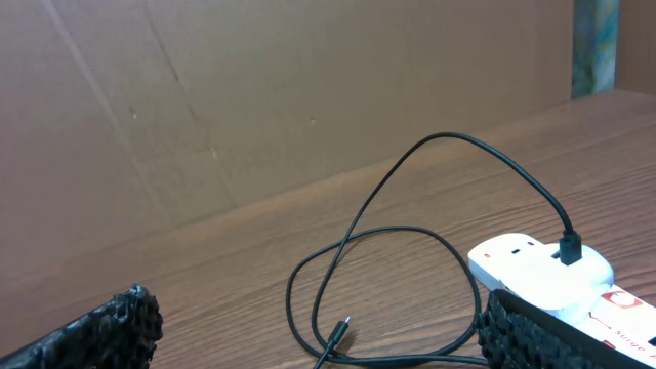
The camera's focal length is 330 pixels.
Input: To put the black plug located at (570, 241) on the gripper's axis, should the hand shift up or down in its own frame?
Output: down
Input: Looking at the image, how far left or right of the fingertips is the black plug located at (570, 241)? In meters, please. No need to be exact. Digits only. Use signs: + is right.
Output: 0.17
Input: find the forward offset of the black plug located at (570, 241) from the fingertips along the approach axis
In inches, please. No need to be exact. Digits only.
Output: 5
